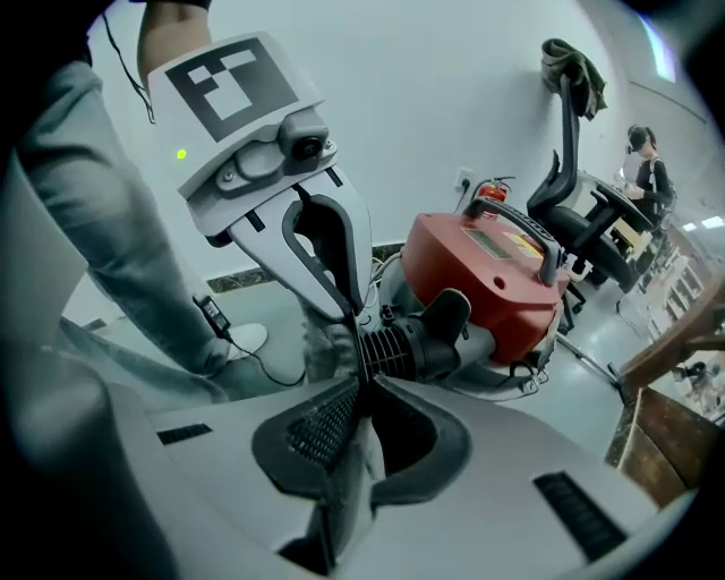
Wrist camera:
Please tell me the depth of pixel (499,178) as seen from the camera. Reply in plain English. The distance between the camera and pixel (499,178) comes out to 0.620 metres.
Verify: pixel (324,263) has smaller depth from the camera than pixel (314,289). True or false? False.
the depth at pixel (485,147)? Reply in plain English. Pixel (485,147) lies at roughly 0.566 metres from the camera.
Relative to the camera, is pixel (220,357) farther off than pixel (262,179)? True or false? True.
